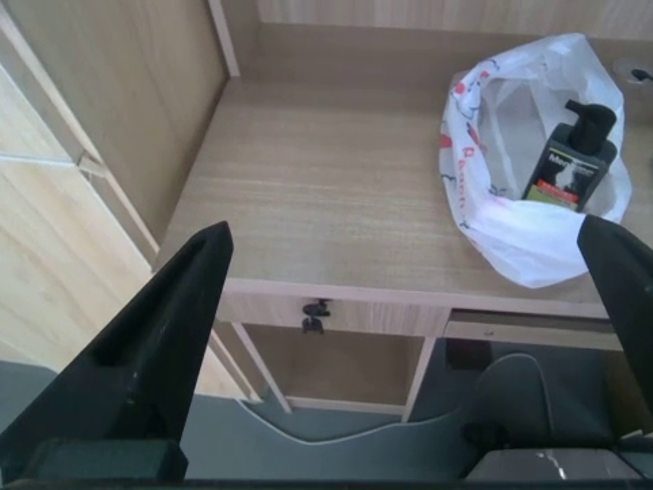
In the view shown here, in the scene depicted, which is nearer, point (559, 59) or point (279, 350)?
point (559, 59)

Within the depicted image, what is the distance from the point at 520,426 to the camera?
1.014m

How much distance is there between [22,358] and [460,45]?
1074 millimetres

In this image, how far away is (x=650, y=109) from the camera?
1.926 feet

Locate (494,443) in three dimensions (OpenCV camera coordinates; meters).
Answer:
(0.383, 0.453, 1.000)

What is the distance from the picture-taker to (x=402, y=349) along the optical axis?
1.030 m

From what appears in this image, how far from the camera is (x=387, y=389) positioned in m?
0.980

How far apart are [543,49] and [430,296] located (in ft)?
1.178

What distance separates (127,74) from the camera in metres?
0.455

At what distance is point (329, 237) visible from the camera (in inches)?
19.23

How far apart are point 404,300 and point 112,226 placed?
1.028 feet

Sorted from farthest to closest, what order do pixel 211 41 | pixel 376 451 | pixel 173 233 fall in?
pixel 376 451
pixel 211 41
pixel 173 233

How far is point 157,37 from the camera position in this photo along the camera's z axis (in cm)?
49.6

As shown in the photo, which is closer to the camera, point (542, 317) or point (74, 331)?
point (542, 317)

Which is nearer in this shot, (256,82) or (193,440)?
(256,82)

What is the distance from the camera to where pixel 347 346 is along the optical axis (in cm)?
104.1

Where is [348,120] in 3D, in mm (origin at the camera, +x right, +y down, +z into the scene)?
(30, -160, 595)

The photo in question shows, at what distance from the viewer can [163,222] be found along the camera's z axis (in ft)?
1.807

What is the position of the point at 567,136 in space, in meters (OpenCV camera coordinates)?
(0.231, -0.103, 0.421)

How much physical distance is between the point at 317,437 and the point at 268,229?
2.334ft

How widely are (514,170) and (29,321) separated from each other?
806 millimetres

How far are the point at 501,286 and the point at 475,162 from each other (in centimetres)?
12.6

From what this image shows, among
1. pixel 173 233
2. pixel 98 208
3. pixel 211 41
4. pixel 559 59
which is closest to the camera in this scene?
pixel 98 208
